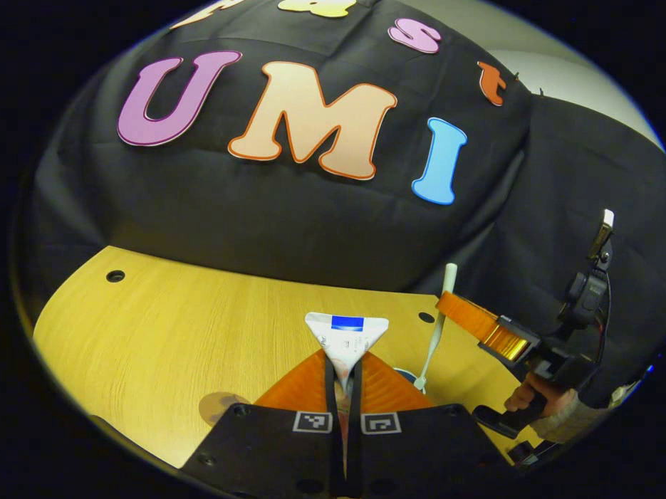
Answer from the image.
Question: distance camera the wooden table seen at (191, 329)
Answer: Approximately 0.335m.

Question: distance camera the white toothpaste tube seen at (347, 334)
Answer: Approximately 0.128m.

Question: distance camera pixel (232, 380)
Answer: Approximately 0.269m.

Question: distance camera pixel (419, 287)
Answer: Approximately 0.759m.

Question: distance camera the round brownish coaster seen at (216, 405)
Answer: Approximately 0.213m.

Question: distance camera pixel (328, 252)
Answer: Approximately 0.598m.

